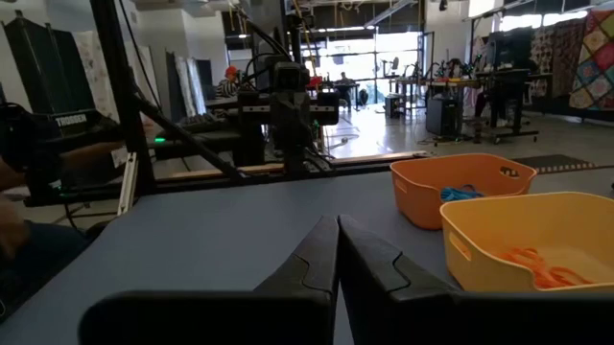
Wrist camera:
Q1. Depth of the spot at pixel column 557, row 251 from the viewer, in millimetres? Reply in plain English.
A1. The z-distance from the camera to the spot at pixel column 557, row 251 is 386 mm.

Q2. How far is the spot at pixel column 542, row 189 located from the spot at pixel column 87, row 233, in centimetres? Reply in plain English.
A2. As the crow flies, the spot at pixel column 542, row 189 to the spot at pixel column 87, row 233 is 308.0 cm.

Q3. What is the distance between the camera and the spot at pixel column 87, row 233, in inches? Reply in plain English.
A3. From the viewpoint of this photo, the spot at pixel column 87, row 233 is 22.2 in away.

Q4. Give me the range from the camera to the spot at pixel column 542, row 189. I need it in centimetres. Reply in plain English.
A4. Relative to the camera, the spot at pixel column 542, row 189 sits at a depth of 256.1 cm.

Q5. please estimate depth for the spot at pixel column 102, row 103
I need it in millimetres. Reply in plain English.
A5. From the lens, the spot at pixel column 102, row 103 is about 3607 mm away.

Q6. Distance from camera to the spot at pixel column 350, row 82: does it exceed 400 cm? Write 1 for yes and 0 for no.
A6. 1

